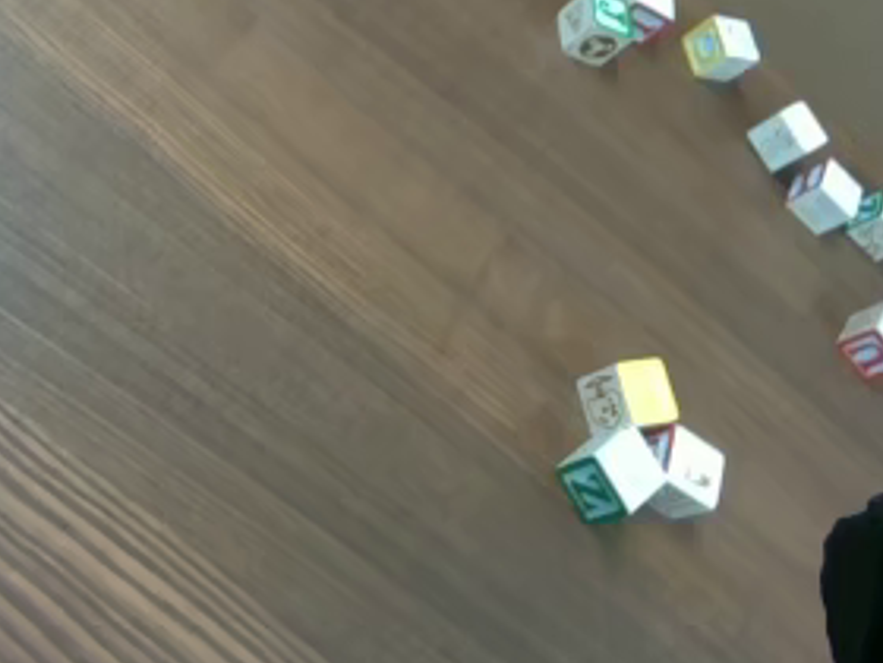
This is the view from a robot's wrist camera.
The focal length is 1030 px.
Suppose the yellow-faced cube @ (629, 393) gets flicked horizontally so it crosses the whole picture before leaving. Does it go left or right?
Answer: Left
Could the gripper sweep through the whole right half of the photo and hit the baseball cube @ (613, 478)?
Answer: Yes
